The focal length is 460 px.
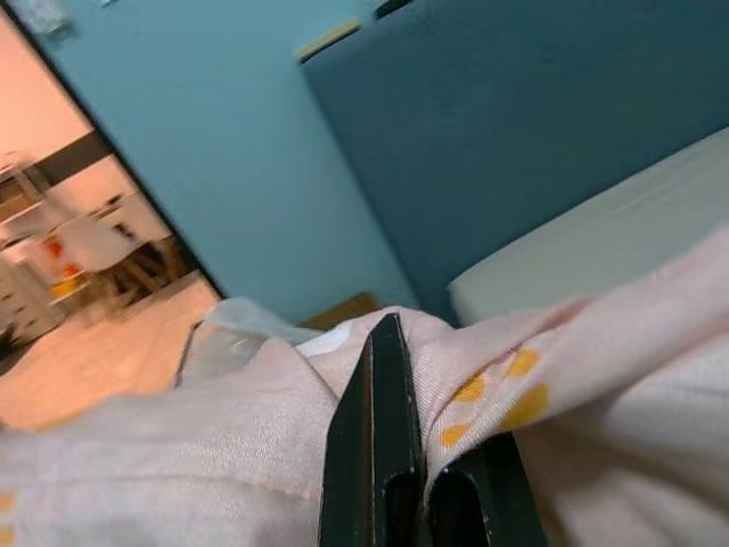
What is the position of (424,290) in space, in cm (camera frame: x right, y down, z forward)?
(12.9, 4.8, 100.7)

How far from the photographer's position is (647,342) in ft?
0.225

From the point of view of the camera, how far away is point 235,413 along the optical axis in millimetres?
104

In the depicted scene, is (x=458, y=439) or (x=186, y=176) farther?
(x=186, y=176)

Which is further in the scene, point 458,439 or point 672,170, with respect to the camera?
point 672,170

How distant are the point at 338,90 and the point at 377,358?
84.0 centimetres

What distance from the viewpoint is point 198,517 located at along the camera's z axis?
0.084 m

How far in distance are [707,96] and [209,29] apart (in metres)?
0.955

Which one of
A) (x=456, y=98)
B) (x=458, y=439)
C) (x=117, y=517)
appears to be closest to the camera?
(x=458, y=439)

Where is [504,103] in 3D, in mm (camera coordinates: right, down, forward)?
(263, -312, 871)

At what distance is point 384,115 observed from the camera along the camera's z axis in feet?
2.849

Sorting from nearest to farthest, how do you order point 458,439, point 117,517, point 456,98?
point 458,439, point 117,517, point 456,98

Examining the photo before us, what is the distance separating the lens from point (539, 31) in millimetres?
840

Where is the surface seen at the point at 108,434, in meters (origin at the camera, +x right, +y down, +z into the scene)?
(-0.066, 0.043, 0.118)

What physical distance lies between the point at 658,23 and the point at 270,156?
76.3 centimetres

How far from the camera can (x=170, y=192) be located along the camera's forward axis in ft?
3.071

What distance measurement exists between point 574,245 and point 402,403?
905mm

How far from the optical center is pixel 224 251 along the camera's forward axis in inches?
39.16

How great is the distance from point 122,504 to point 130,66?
945mm

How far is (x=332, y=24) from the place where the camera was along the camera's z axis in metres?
0.853

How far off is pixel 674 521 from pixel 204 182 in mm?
957

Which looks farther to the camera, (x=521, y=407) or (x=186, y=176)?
(x=186, y=176)

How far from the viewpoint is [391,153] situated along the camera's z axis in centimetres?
88.8
